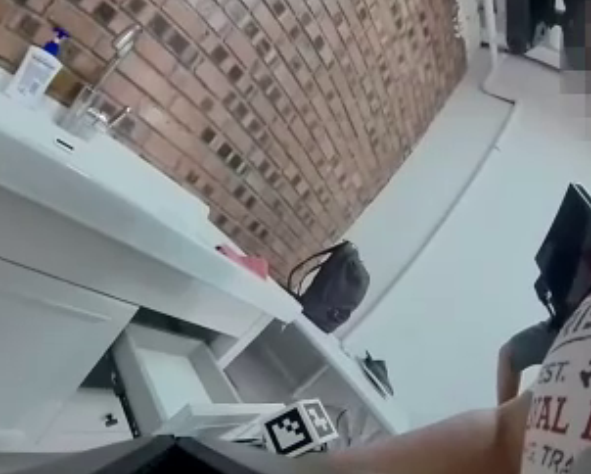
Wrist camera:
Compute the depth of the drawer seen at (171,377) in camera coordinates. Use cm. Number only.
54.4
Compute the depth of point (184,259) in camera coordinates. Use cm. Number only.
38.9
Compute the depth of point (402,142) in camera coordinates. Use cm. Number only.
173.6
Compute the depth of point (10,34) in camera coordinates. Use cm. Number only.
40.0
Compute the depth of point (22,83) in camera coordinates. Use cm. Number only.
40.8
